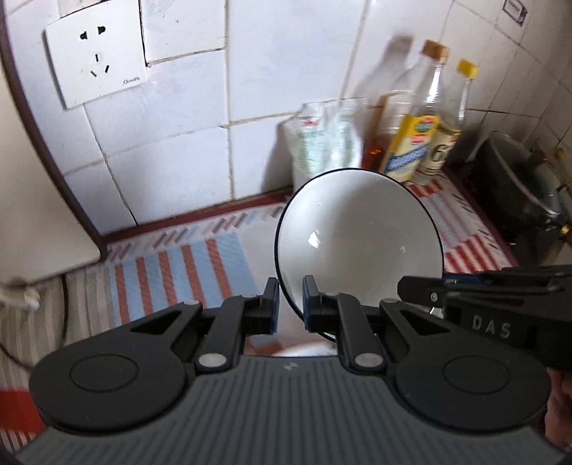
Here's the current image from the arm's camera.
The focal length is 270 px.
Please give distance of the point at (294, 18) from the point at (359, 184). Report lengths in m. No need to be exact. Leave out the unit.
0.19
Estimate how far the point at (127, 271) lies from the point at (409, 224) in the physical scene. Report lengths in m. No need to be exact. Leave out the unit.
0.33
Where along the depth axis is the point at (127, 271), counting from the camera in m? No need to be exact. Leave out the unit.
0.30
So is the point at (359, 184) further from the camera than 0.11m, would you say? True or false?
true
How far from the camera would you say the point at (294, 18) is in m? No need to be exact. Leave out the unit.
0.21
